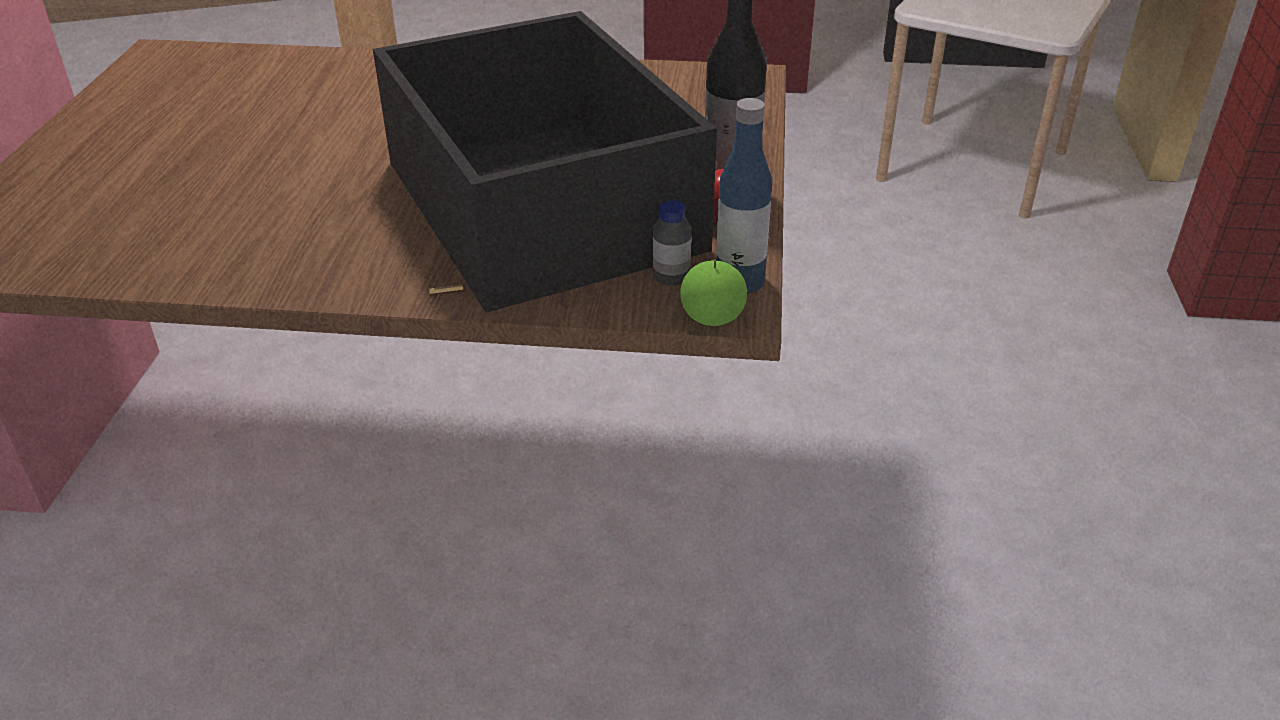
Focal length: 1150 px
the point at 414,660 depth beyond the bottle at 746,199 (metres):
0.55
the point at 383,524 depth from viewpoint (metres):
2.07
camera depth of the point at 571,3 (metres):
4.03
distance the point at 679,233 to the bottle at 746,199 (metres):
0.10
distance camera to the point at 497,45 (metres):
1.58
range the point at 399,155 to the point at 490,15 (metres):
2.57
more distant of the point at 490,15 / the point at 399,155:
point at 490,15
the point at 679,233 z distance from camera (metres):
1.34
